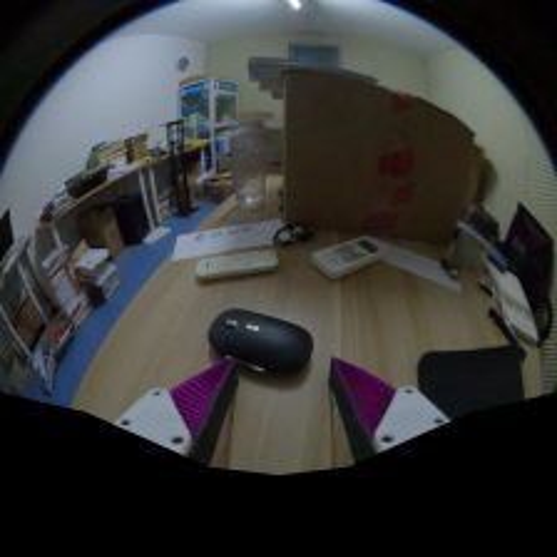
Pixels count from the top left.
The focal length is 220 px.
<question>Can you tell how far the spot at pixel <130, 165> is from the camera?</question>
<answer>Roughly 152.5 cm from the viewpoint.</answer>
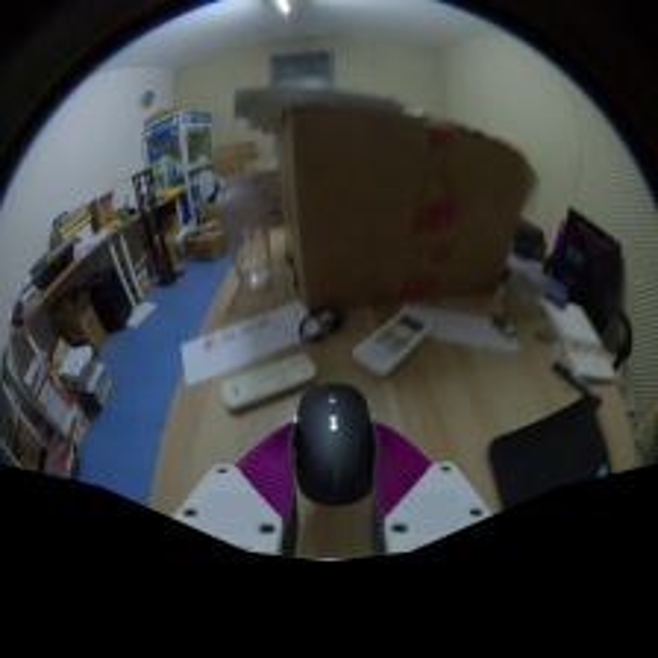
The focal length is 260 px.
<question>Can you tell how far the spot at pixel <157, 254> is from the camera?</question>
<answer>Roughly 190.7 cm from the viewpoint.</answer>
